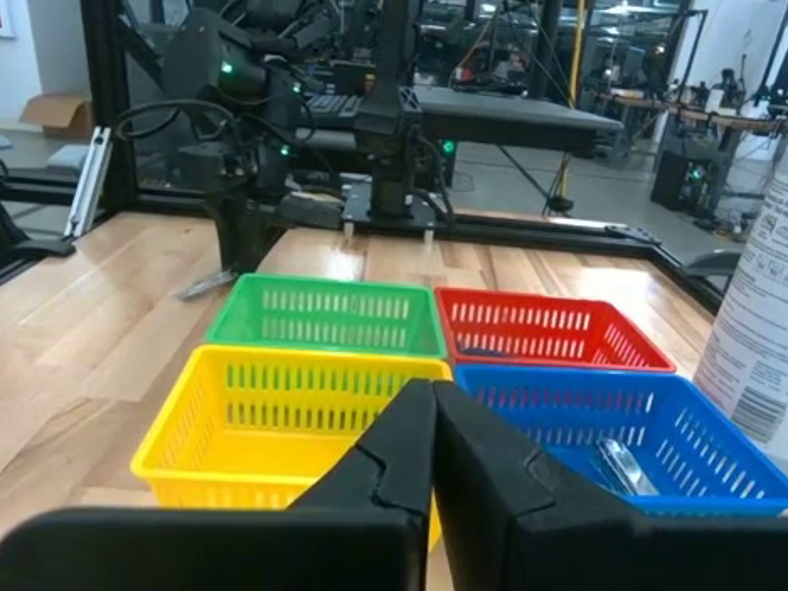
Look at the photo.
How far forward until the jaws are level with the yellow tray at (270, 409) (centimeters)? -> 20.0 cm
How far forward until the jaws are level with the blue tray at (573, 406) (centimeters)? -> 20.9 cm
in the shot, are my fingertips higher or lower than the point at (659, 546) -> Higher
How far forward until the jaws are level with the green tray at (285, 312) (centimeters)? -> 31.5 cm
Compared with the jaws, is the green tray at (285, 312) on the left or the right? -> Left
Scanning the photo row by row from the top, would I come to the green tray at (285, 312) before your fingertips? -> Yes
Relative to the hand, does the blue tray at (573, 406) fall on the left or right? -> Right
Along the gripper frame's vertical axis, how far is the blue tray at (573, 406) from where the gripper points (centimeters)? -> Down: 12.6 cm
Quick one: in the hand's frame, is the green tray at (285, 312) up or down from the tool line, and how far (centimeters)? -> Down: 10.3 cm
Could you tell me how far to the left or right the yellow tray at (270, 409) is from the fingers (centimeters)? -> Left: 8.4 cm
